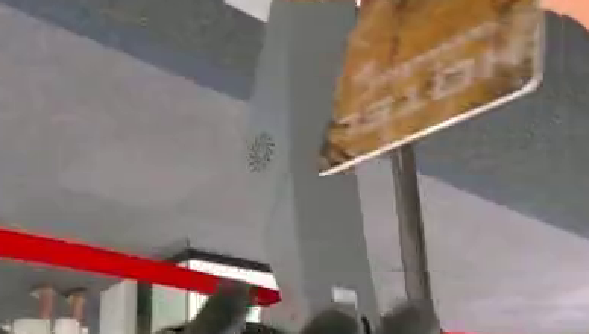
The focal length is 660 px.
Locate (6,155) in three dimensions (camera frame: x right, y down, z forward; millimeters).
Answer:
(-1043, -36, 2458)

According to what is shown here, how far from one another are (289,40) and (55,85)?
92.3cm

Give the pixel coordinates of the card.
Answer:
(437, 18)

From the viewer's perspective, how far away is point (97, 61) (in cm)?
201.6

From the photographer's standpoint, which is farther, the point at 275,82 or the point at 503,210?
the point at 503,210

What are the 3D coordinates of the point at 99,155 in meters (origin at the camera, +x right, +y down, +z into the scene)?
(-0.725, -0.037, 2.510)

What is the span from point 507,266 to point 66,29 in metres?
3.022

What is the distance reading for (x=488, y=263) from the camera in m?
3.904

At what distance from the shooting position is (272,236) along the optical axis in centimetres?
140.9

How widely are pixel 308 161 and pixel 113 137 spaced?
1.181 metres

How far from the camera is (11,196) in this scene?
2.764 m

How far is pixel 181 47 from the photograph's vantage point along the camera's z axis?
6.581ft

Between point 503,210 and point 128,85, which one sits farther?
point 503,210

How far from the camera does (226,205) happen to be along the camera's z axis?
117.51 inches

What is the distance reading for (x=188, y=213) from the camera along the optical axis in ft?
9.933

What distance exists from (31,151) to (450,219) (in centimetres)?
193.7

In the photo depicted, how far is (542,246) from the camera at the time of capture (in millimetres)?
3708
